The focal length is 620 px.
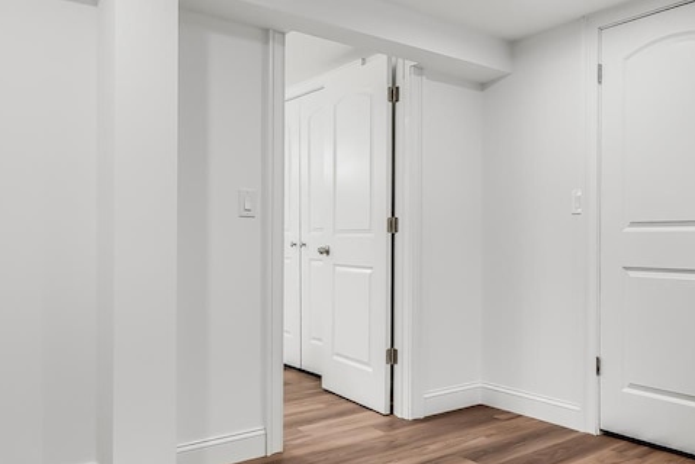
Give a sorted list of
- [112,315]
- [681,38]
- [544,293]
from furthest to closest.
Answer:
[544,293], [681,38], [112,315]

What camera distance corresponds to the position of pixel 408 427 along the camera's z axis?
3.37 m

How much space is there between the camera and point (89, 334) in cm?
253

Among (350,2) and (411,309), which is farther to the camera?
(411,309)

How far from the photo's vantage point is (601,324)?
124 inches

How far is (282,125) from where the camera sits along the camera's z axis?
9.93ft

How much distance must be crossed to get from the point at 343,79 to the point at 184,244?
6.12 ft

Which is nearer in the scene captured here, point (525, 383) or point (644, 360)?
point (644, 360)

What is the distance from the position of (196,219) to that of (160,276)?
45cm

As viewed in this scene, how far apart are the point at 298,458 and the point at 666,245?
201 centimetres

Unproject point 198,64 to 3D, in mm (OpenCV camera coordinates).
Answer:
(-648, -740, 2829)

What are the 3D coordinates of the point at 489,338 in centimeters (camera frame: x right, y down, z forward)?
(90, 66, 379)

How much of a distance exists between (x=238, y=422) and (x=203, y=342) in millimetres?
420

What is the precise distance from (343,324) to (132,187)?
6.67ft

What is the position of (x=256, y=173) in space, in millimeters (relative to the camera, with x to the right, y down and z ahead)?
(-417, -275, 2977)

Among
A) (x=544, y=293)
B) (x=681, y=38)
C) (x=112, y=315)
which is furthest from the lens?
(x=544, y=293)

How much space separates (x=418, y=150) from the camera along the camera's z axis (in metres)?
3.56

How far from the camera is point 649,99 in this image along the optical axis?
9.64 ft

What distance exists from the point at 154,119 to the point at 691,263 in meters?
2.41

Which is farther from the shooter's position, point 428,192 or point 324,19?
point 428,192

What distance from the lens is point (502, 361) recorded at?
3.72 metres

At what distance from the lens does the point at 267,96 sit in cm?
301

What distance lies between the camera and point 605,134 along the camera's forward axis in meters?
3.14
